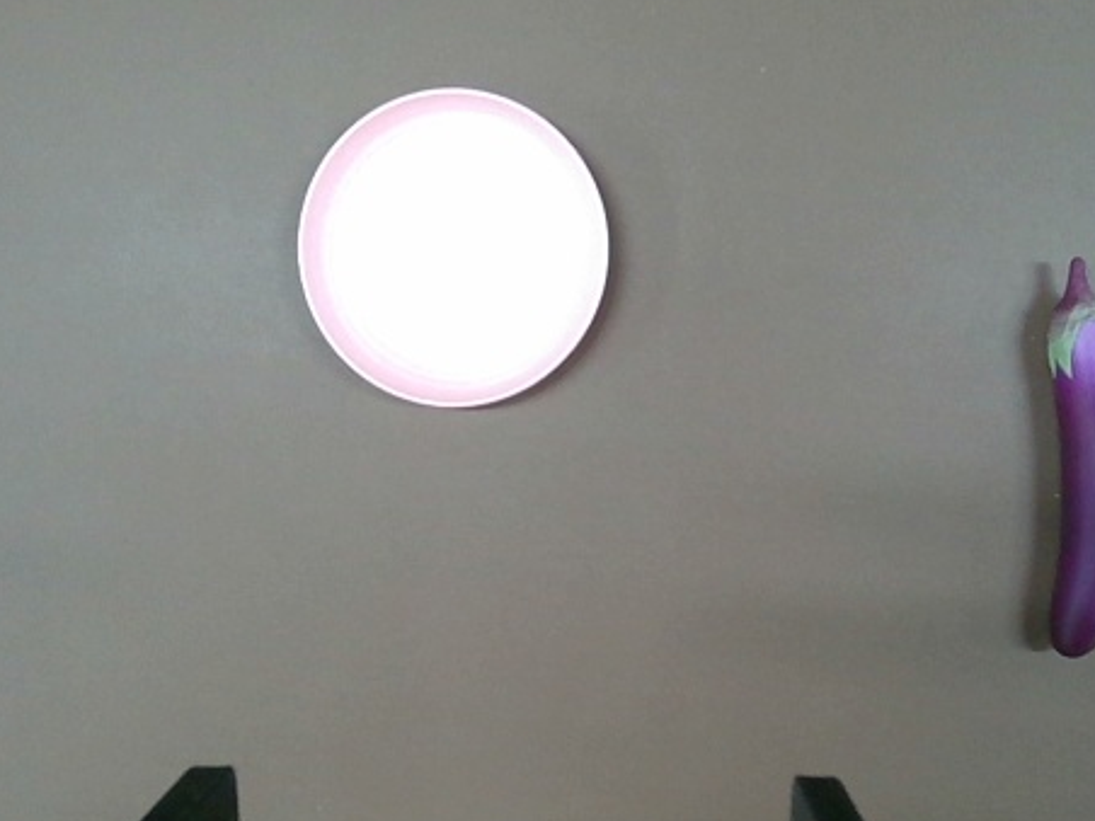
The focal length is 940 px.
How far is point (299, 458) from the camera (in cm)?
63.9
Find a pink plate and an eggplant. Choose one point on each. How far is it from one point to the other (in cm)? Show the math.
Pink plate: pixel (451, 233), depth ≈ 60.8 cm
Eggplant: pixel (1081, 342), depth ≈ 56.9 cm
Offset across the image ≈ 39.6 cm
Depth offset = 60.8 - 56.9 = 3.9 cm
Distance = √(offset across the image² + depth offset²) = √(39.6² + 3.9²) = 39.8 cm
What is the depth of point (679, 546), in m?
0.63
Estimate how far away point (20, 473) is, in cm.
65.2
